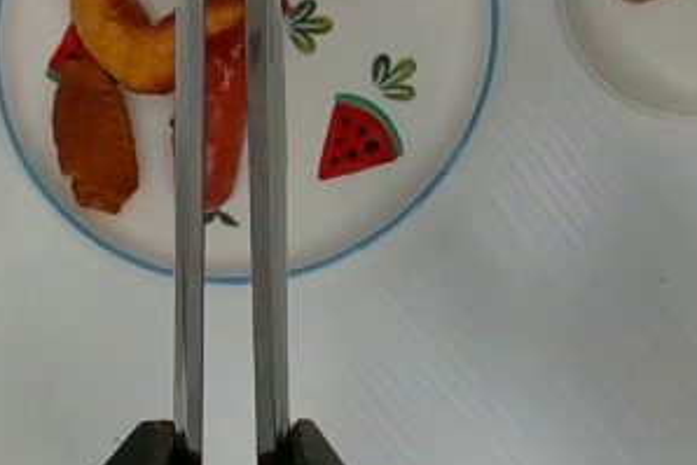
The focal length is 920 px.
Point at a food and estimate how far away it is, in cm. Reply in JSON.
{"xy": [94, 143], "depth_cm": 37.3}
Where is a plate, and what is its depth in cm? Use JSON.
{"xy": [389, 57], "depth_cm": 36.9}
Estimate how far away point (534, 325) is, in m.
0.365
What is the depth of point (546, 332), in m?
0.364
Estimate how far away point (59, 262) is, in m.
0.399
